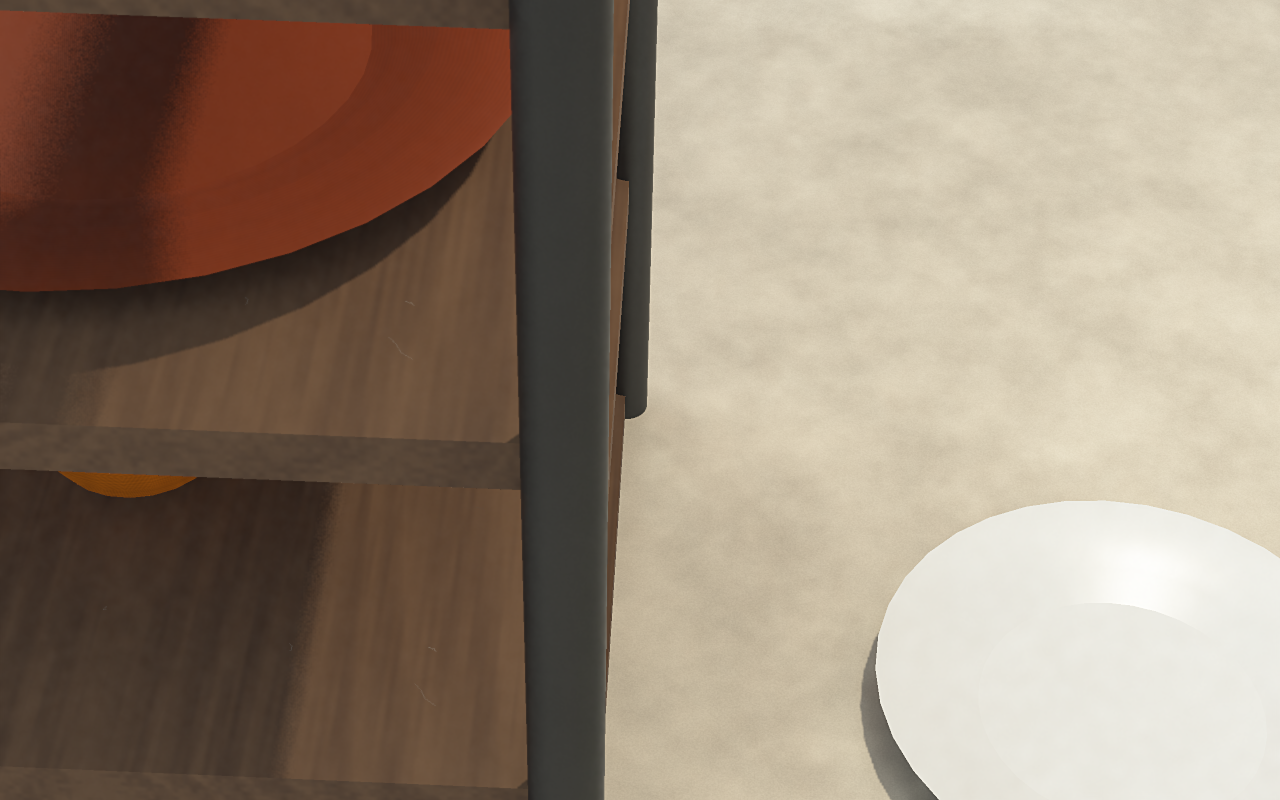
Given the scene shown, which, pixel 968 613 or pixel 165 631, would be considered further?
pixel 968 613

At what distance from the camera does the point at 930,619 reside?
107.4 cm

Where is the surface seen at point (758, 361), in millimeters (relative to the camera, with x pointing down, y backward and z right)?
(-20, -1223, 62)

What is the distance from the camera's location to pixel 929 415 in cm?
119.6

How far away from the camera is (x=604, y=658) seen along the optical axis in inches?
24.36

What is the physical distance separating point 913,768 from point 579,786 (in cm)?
38.4

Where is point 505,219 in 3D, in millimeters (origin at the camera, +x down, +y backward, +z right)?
(-49, -632, -36)

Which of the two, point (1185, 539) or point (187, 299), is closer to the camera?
point (187, 299)

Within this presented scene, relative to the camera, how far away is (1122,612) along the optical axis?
43.11 inches

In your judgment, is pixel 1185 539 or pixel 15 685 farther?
pixel 1185 539

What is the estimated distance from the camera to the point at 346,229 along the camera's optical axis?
600mm

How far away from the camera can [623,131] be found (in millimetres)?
1067

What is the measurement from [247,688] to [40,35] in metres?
0.20

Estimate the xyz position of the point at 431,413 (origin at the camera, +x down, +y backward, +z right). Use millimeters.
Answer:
(3, -577, -51)

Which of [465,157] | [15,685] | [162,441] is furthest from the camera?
[15,685]

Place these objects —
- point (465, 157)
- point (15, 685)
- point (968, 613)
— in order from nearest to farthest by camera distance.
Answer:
1. point (465, 157)
2. point (15, 685)
3. point (968, 613)

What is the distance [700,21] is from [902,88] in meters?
0.14

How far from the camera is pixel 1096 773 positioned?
1.03 meters

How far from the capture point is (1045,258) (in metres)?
1.29

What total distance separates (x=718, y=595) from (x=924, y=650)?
0.10 meters

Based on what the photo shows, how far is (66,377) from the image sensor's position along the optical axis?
0.58 metres

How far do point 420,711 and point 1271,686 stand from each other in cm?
51.6

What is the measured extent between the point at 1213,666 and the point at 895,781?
0.16 m
